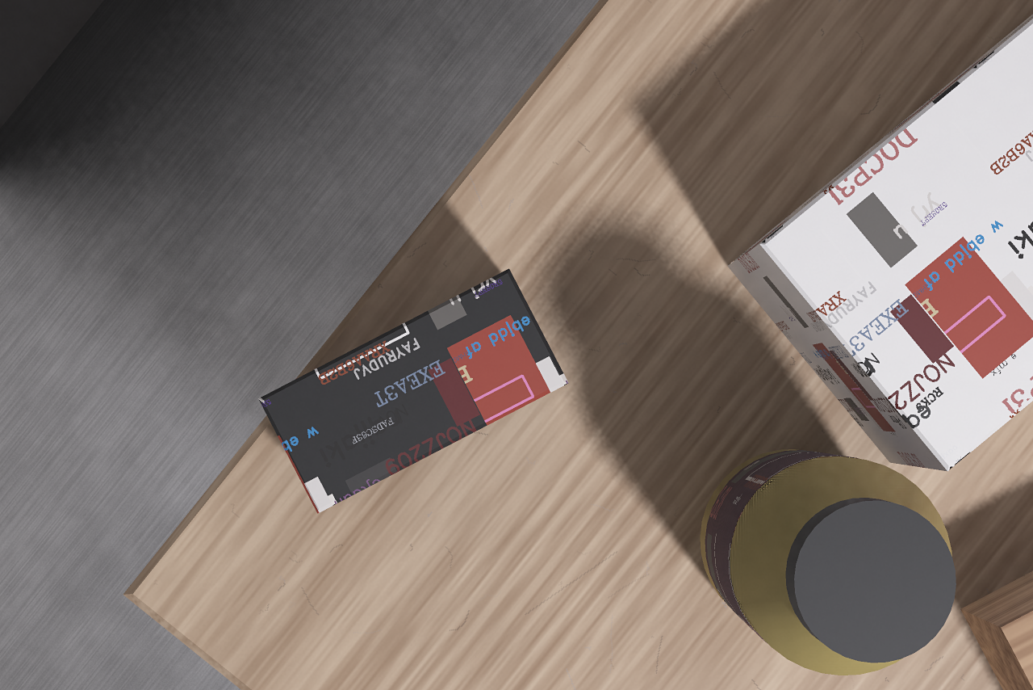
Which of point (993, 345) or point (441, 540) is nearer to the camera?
point (993, 345)

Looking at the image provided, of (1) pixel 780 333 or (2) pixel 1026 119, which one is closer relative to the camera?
(2) pixel 1026 119

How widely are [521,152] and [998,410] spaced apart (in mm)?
138

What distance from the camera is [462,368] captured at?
1.526 feet

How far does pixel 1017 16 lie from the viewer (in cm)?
52.6

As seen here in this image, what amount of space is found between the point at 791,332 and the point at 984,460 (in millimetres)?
60

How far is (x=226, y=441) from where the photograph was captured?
1.324 meters

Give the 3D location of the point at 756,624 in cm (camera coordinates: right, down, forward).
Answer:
(4.9, 5.6, 43.4)

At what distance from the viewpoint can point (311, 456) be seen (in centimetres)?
46.5

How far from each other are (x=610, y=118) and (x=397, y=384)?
0.330ft

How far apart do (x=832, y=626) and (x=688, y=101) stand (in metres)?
0.170

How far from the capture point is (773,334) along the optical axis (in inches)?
20.62

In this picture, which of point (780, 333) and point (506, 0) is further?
point (506, 0)

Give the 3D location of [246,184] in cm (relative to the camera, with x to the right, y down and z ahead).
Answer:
(-16.7, -9.9, 132.9)

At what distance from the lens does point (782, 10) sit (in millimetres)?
526

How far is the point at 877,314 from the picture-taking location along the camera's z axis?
0.451 m

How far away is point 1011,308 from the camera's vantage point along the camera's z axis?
1.481 ft
